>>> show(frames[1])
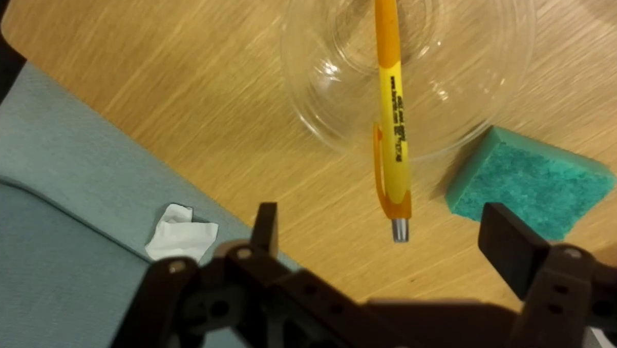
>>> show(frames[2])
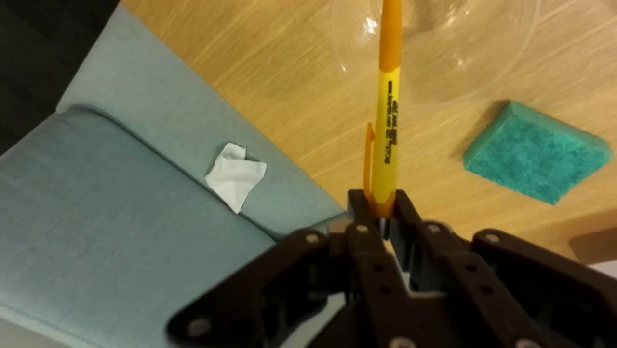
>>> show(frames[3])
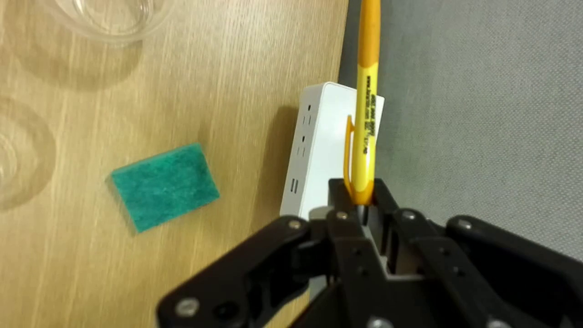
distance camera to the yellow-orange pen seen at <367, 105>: 151mm
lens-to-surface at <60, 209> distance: 298mm
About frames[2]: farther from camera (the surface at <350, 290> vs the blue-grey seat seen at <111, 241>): the blue-grey seat seen at <111, 241>
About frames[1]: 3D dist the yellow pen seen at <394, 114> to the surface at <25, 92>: 606mm
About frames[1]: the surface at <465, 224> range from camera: 287mm
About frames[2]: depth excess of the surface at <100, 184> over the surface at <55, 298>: 86mm
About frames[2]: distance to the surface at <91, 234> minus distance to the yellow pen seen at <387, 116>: 459mm
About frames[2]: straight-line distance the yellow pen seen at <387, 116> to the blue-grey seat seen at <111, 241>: 635mm
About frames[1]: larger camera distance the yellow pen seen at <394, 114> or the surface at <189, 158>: the surface at <189, 158>
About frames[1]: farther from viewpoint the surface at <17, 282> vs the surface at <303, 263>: the surface at <17, 282>
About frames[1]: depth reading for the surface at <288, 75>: 234mm
